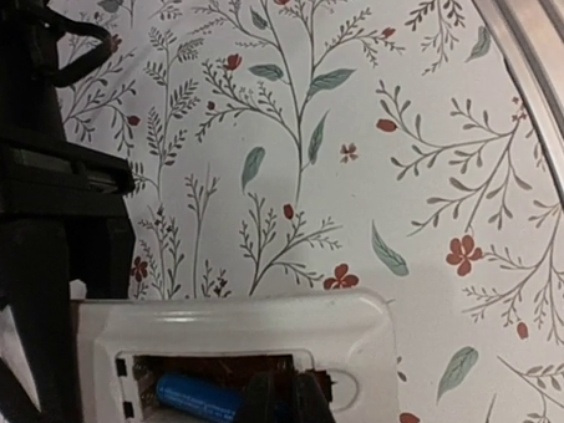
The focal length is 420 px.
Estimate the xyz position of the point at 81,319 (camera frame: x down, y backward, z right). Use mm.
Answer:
(33, -117, -60)

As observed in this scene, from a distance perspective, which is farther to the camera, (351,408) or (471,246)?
(471,246)

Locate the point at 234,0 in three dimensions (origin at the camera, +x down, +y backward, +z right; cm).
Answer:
(-14.8, -27.3, -3.4)

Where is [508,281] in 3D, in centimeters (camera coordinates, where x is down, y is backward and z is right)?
(3.6, -18.7, 11.0)

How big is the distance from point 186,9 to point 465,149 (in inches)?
8.65

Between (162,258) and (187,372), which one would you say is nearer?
(187,372)

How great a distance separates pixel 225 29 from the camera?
0.269m

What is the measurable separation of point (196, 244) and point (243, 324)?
0.453 ft

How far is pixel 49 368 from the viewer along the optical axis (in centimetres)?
10.3

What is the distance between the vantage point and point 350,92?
0.232 m

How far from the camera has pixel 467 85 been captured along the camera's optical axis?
0.211 meters

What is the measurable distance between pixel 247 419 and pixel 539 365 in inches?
6.58

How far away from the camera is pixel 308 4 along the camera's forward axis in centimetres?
25.3

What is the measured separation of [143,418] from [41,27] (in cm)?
13.7

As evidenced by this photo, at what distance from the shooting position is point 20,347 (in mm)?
116

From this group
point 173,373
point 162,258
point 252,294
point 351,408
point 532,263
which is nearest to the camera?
point 351,408

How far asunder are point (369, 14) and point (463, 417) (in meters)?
0.234

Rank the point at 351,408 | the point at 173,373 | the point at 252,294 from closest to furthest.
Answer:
the point at 351,408, the point at 173,373, the point at 252,294

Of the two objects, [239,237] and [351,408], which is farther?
[239,237]

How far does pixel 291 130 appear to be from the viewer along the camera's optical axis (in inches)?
9.37

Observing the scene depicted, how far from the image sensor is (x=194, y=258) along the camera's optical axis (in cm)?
24.0

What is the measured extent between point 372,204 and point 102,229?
0.134 meters

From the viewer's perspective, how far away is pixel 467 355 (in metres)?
0.186
